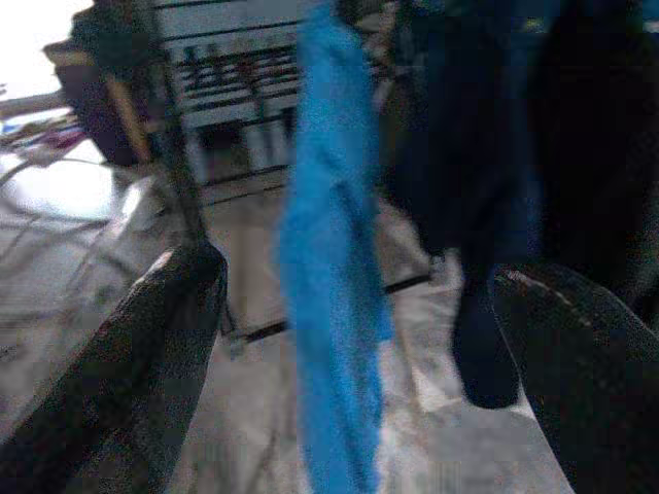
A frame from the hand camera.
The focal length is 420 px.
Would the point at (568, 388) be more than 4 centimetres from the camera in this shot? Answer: yes
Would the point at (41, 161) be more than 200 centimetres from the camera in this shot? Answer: no
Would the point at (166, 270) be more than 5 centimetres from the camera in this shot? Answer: yes
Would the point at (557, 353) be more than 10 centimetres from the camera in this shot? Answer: no
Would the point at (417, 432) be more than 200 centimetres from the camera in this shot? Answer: no
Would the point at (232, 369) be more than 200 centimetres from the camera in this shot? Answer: no
